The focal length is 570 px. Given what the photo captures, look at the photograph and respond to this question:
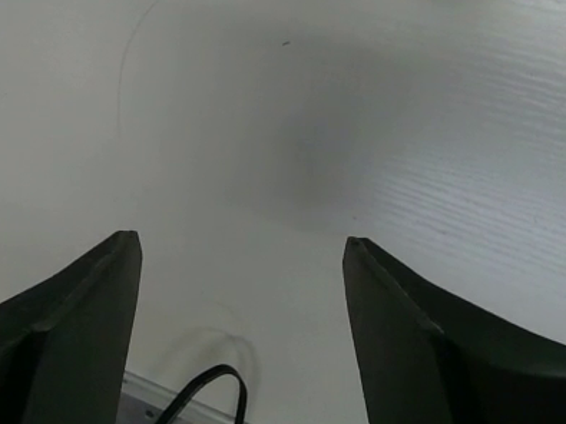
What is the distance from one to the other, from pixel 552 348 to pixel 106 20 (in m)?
0.26

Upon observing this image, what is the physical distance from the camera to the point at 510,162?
0.26 m

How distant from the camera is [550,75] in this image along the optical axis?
23.6 cm

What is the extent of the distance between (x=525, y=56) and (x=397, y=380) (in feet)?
0.60

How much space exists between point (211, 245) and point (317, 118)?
0.10m

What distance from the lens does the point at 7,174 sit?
33.7cm

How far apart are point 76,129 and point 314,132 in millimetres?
137

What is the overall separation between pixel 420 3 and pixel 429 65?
0.087ft

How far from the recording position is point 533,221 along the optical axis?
0.864ft

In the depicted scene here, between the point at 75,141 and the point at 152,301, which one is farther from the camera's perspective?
the point at 152,301

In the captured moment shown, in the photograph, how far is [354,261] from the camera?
0.453 ft

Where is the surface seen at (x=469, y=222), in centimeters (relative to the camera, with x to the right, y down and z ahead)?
(8.7, 0.5, 27.2)

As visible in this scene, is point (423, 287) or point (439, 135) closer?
point (423, 287)

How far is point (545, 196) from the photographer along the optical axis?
25.7 cm

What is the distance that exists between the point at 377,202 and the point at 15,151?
0.22m

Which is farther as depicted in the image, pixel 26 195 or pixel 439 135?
pixel 26 195

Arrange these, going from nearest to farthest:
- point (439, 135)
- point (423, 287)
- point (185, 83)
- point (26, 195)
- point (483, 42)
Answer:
point (423, 287)
point (483, 42)
point (439, 135)
point (185, 83)
point (26, 195)

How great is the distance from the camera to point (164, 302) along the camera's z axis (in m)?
0.34

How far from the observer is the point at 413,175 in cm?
26.9

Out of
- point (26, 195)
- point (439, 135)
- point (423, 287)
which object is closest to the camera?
point (423, 287)

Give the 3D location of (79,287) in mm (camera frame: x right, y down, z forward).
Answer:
(-38, 14, 104)

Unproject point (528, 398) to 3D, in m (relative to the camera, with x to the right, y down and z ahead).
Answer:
(0.023, 0.018, 0.057)

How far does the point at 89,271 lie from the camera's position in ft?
0.38
